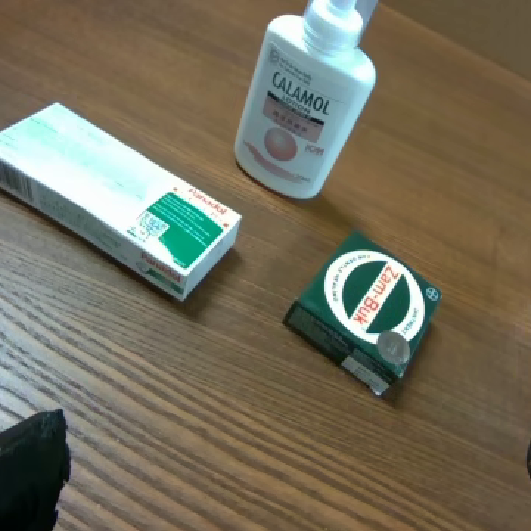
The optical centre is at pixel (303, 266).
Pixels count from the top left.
- camera frame (x right, y down, z forward): where is the Calamol bottle relative to the fingertip point, in centimeters?
= (0.8, -13.0, 14.4)
